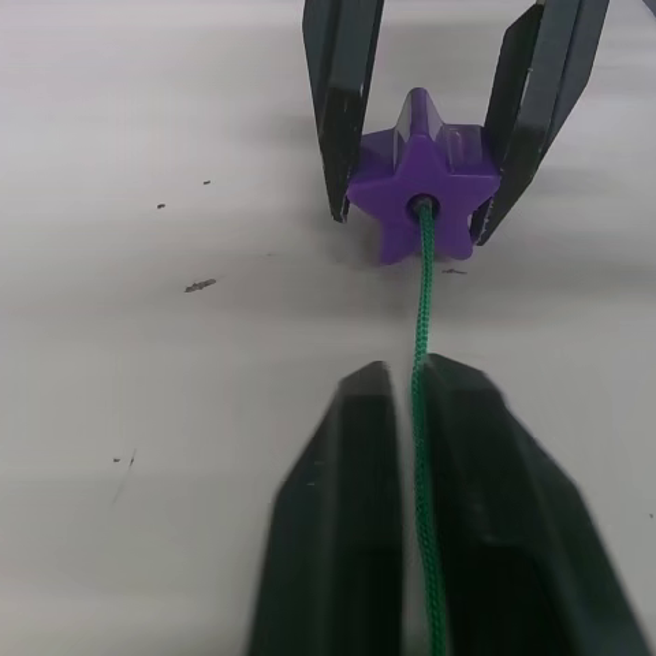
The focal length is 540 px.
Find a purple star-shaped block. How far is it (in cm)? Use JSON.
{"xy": [438, 160], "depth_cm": 10.7}
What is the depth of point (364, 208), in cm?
11.8
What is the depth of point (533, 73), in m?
0.111
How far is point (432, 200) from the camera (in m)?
0.113
